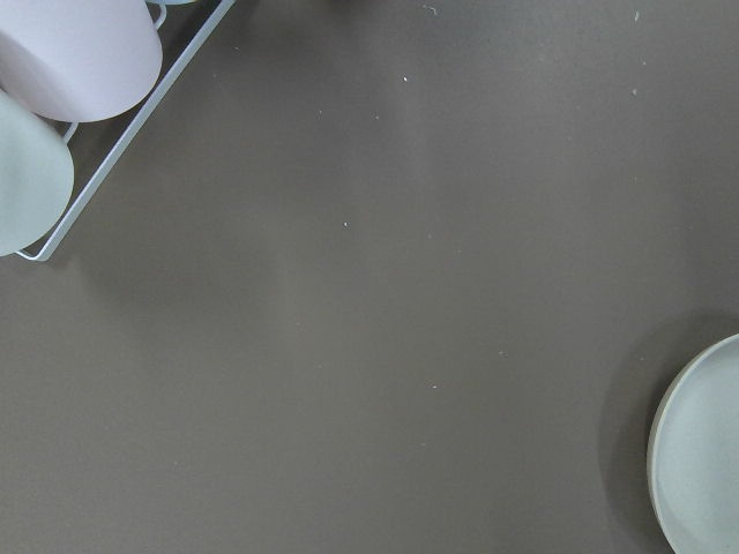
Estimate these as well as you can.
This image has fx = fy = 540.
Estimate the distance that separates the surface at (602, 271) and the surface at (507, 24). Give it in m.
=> 0.202 metres
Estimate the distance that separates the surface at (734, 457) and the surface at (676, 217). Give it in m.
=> 0.197 metres
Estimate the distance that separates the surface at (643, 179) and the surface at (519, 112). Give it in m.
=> 0.116 metres
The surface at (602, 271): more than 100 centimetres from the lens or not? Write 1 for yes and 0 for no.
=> 0
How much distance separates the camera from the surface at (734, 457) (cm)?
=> 42.5 centimetres
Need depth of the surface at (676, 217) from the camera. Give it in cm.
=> 43.1 centimetres
